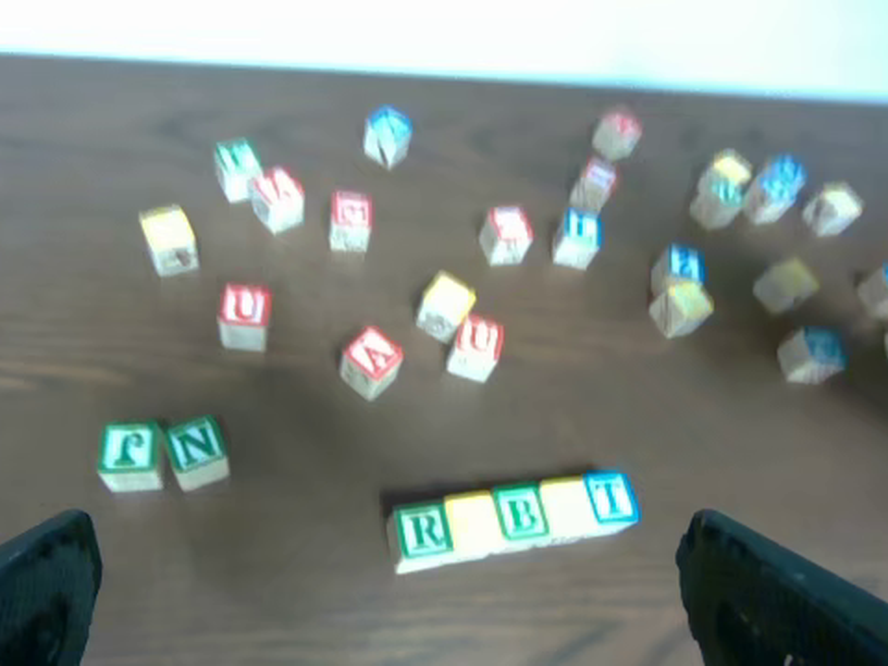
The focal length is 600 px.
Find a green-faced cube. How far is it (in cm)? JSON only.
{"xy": [130, 472], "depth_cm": 33.0}
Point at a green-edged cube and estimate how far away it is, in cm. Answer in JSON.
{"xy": [419, 533], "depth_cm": 33.8}
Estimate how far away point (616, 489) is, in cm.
37.1
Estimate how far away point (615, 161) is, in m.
0.60
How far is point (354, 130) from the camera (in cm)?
55.9
